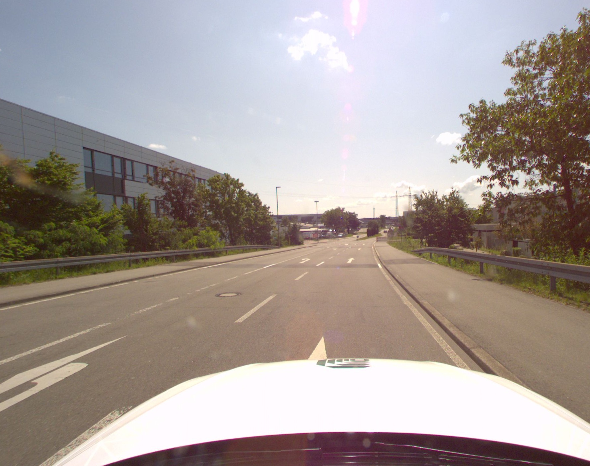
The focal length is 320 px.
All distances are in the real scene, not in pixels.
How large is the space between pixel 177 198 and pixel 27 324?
21.7 meters

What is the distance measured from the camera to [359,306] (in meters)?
6.91

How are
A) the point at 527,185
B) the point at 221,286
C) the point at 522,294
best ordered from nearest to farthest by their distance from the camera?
the point at 522,294 < the point at 221,286 < the point at 527,185

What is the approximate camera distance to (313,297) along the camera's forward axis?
814 cm

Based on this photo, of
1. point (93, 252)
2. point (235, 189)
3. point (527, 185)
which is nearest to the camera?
point (527, 185)

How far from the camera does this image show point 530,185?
1470 cm

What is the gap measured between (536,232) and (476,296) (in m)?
8.37

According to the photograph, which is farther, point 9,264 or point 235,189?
point 235,189

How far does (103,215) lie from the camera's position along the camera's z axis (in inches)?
711

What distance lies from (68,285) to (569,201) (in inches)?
714

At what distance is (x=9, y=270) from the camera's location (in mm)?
11698

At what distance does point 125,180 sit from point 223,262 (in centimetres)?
2460

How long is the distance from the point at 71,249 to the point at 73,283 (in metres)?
4.17

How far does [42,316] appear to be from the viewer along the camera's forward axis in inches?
286

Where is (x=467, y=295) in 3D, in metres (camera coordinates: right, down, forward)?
(3.96, 1.42, 6.87)

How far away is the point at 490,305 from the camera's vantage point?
5785mm

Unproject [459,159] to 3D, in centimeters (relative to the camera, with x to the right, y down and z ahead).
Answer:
(638, -279, 1170)

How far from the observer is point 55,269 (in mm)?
13565

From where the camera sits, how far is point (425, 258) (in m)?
18.2

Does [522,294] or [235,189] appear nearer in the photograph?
[522,294]

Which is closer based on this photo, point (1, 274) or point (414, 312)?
point (414, 312)

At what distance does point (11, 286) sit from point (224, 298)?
25.4 feet

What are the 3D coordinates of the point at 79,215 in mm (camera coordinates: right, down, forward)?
(-10251, -805, 17366)
